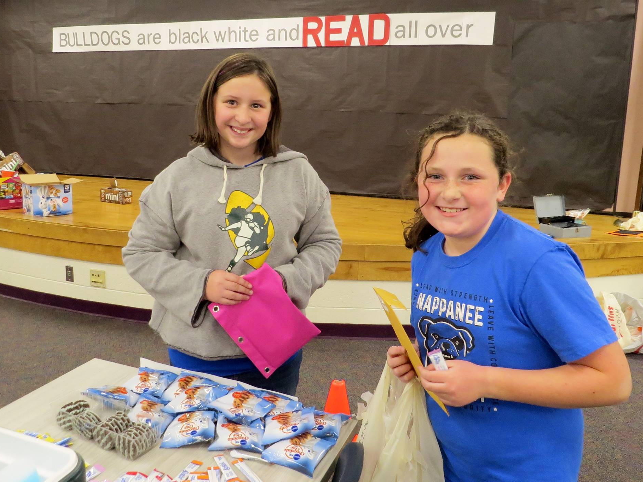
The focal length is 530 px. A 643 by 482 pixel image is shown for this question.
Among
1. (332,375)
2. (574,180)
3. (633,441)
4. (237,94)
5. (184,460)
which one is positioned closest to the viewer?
(184,460)

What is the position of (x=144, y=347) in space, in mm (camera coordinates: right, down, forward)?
(-974, 586, 2903)

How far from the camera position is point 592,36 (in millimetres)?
3885

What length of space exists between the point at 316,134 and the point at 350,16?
0.99 metres

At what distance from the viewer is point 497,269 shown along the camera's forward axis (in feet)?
3.10

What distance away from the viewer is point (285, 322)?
1.26 metres

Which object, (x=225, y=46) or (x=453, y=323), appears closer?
(x=453, y=323)

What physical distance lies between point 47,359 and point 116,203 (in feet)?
4.70

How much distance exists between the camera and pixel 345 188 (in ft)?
15.1

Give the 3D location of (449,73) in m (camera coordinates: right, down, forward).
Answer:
(1.01, -1.32, 4.16)

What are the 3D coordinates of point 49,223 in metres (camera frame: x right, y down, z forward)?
(-1.60, -0.10, 3.10)

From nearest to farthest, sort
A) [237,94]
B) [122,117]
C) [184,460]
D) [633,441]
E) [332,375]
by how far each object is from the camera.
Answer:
[184,460]
[237,94]
[633,441]
[332,375]
[122,117]

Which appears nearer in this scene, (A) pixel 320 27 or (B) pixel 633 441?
(B) pixel 633 441

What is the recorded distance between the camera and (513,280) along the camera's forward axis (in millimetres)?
920

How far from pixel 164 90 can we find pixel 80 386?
4.15 metres

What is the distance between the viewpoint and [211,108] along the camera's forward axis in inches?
52.0

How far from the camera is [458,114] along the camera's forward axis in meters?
1.06

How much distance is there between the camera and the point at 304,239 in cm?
146

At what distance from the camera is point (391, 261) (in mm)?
2907

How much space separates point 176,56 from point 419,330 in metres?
4.37

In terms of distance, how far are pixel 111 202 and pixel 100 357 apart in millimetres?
1491

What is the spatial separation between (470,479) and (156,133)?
15.1 feet

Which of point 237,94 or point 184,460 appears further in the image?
point 237,94
